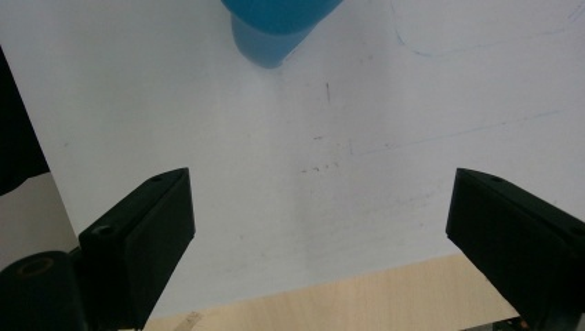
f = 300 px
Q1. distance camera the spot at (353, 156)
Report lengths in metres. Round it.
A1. 0.26 m.

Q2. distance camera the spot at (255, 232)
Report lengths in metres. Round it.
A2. 0.27 m.

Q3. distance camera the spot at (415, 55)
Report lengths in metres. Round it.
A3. 0.25 m.

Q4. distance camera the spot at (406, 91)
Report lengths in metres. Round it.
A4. 0.26 m.

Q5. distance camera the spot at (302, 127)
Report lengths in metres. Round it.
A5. 0.25 m.

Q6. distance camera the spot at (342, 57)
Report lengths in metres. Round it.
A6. 0.24 m.

